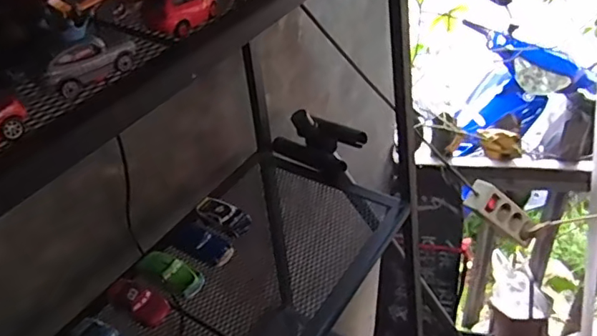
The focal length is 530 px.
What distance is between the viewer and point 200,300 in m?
0.862

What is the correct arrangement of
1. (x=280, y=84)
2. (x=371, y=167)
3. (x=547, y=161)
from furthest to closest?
(x=547, y=161) > (x=371, y=167) > (x=280, y=84)

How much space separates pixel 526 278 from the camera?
154.5 centimetres

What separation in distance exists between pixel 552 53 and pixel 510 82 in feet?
0.690

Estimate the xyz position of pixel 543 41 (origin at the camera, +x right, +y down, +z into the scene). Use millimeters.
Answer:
(902, -465, 1951)

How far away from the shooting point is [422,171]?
1352mm

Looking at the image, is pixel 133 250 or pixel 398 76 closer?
pixel 398 76

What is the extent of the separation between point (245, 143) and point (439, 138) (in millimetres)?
644

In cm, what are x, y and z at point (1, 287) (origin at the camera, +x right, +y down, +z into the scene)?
(-31.5, 12.7, 56.3)

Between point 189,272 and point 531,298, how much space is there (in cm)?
125.1

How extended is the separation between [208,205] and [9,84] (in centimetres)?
42.3

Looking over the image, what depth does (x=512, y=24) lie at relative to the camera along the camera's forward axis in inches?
78.43

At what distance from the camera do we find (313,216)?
3.426 ft

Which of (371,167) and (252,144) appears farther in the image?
(371,167)

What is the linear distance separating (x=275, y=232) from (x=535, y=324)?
953mm

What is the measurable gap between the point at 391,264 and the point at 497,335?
1.396 ft

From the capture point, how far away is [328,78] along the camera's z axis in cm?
97.2

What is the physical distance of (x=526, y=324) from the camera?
1.493 meters

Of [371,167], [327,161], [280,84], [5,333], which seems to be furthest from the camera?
[371,167]

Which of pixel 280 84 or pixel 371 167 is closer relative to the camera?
pixel 280 84

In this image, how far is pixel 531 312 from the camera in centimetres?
148.2

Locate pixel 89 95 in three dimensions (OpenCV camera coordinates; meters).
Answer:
(-0.113, -0.039, 0.287)

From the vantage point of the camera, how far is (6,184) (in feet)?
0.849
